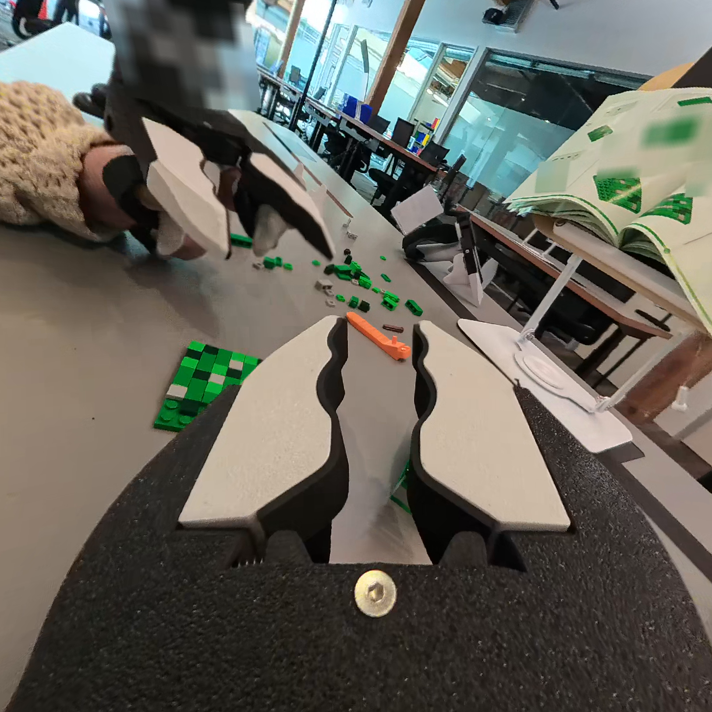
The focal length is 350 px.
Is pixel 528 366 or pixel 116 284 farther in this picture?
pixel 528 366

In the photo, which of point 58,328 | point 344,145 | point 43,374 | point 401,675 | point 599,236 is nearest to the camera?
point 401,675

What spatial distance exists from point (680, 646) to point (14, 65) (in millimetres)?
885

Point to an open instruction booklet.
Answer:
[664, 202]

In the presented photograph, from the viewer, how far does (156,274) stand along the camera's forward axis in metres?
0.269

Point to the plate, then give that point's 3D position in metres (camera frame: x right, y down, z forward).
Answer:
(206, 380), at (-0.081, 0.013, 0.201)

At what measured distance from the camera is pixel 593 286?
6.435 feet

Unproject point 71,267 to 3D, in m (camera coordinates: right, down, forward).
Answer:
(-0.178, -0.057, 0.236)

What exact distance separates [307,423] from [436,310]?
42.1 cm

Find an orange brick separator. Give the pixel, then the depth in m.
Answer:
(379,339), 0.328 m

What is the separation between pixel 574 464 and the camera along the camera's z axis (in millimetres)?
70

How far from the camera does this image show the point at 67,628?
0.172 ft

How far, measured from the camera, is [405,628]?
46mm

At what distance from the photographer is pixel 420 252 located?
60.5 centimetres

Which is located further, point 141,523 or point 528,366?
point 528,366

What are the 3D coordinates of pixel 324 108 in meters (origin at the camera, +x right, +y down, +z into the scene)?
(-0.312, -2.698, 3.813)

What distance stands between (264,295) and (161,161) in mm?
145

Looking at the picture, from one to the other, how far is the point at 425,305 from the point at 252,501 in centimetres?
43.0

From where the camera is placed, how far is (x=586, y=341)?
2250 millimetres

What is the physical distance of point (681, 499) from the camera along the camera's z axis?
351mm
